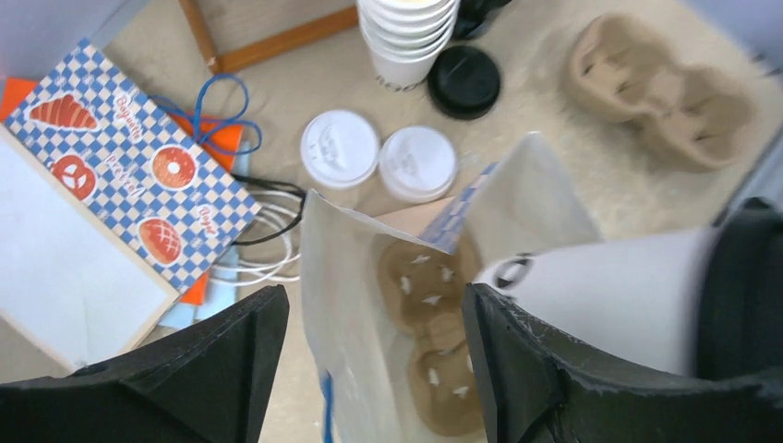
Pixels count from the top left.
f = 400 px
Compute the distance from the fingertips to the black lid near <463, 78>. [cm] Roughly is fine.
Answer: roughly 38 cm
